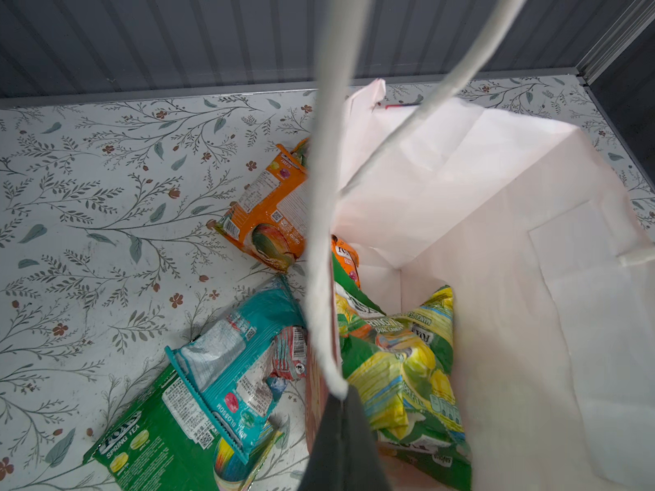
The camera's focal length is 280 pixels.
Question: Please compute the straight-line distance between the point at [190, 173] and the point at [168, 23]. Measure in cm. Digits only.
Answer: 21.2

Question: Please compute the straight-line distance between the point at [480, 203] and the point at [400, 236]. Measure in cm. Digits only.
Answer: 9.6

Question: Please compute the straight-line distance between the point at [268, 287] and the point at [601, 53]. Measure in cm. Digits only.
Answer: 84.9

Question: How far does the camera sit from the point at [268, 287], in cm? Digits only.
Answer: 35.2

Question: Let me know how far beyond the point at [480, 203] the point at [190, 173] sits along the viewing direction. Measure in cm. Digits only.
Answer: 19.5

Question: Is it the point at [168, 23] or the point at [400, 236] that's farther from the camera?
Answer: point at [168, 23]

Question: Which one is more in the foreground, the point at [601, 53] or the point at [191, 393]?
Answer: point at [191, 393]

